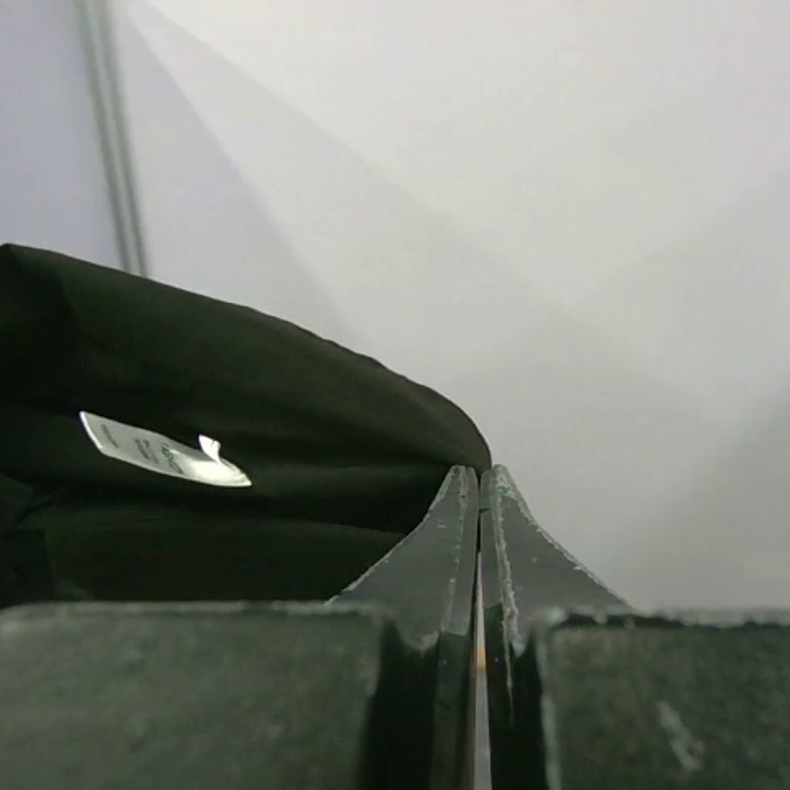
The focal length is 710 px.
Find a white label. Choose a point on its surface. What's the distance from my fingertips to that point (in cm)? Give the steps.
Where the fingertips would meet: pixel (480, 477), depth ≈ 15.0 cm
White label: pixel (125, 443), depth ≈ 17.2 cm
Ahead = object depth - fingertip depth = 17.2 - 15.0 = 2.2 cm
Right of the fingertips ≈ -8.7 cm
Down from the fingertips ≈ -0.6 cm
Total distance = √(ahead² + right² + down²) = √(2.2² + (-8.7)² + (-0.6)²) = 9.0 cm
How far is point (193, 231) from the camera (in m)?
0.99
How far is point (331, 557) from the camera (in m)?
0.16
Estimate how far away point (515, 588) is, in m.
0.08
